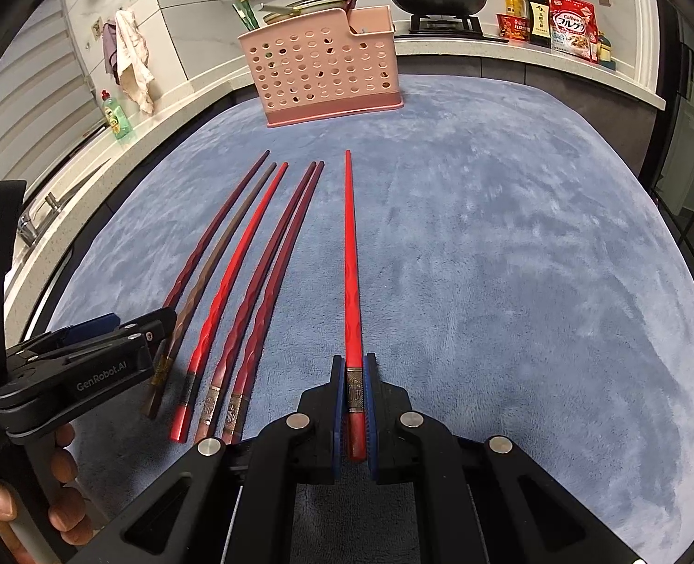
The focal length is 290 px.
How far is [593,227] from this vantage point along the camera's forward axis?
144 mm

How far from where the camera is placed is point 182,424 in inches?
4.59

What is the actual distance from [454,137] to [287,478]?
28.7 cm

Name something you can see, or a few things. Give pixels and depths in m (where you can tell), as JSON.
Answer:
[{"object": "bright red chopstick", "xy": [352, 260], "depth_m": 0.162}, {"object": "stove", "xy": [446, 25]}]

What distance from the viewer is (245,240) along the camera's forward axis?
0.620 ft

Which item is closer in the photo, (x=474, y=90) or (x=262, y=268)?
(x=262, y=268)

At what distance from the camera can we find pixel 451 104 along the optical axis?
0.985 feet

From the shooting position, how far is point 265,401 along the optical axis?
12.3 centimetres

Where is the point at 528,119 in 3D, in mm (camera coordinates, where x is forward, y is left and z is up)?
(256, -218, 202)

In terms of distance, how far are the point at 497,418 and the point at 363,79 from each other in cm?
35.5

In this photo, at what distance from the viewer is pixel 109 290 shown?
205 millimetres

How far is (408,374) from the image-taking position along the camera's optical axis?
0.119 m

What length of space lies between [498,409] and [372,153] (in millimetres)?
222

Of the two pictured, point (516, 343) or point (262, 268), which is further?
point (262, 268)

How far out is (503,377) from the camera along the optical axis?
108 millimetres

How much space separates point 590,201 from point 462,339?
0.560 feet

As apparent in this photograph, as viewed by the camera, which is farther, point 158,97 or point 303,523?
point 158,97

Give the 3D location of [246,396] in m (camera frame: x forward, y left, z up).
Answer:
(0.123, 0.048, -0.054)
